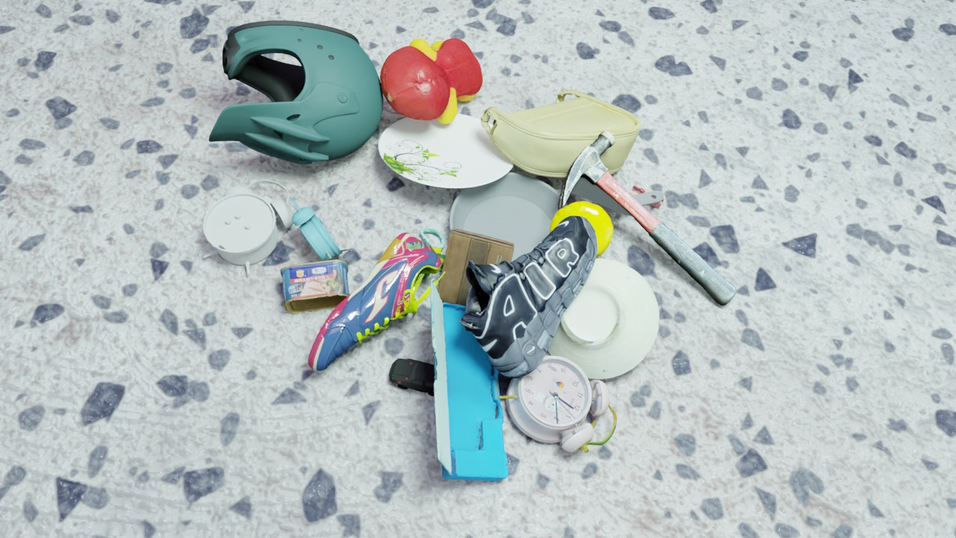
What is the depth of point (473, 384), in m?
0.889
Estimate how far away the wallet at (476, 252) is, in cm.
102.2
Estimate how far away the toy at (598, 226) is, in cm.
102.9
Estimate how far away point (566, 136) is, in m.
1.105
